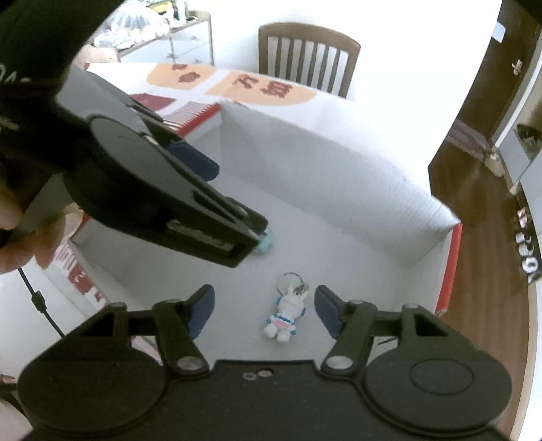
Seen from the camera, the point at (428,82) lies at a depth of 79 cm.
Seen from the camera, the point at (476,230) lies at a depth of 127 cm.
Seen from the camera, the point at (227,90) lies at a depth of 47 cm.
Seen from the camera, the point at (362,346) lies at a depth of 6 cm.
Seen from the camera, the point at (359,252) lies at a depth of 28 cm.
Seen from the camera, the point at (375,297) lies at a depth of 25 cm.
